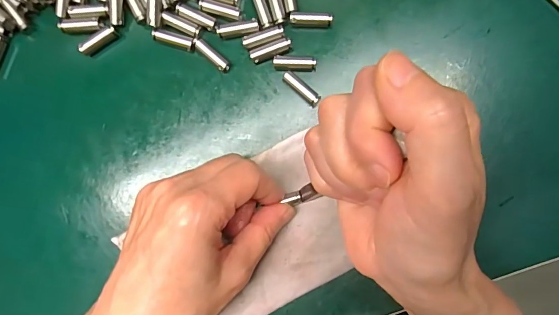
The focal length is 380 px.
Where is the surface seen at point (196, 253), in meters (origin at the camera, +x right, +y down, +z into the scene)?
(-0.036, 0.043, 0.168)

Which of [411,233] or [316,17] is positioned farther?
[316,17]

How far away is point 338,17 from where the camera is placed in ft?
0.76

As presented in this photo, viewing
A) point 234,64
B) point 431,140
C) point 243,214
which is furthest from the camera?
point 234,64

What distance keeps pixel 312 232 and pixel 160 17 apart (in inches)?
6.08

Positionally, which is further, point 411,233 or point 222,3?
point 222,3

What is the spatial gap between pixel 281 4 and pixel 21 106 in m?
0.20

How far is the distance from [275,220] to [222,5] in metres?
0.13

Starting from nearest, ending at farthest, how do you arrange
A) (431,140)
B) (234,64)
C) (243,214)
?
(431,140)
(243,214)
(234,64)

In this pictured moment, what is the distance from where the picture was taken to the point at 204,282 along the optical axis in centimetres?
17.4

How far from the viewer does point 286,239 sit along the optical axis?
0.23 m

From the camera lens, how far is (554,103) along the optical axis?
21.6 cm

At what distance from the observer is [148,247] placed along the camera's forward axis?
0.564ft

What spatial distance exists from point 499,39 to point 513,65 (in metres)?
0.02

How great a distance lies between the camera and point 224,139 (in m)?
0.24

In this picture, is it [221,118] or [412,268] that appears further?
[221,118]

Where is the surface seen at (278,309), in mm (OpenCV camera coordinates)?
(0, 93, 227)

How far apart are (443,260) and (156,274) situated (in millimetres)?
119

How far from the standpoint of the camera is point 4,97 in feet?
0.91

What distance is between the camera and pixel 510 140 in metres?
0.22

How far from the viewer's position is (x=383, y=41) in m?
0.23

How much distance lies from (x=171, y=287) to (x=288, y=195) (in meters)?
0.08

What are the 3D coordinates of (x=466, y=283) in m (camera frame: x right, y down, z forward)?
(0.077, 0.052, 0.149)
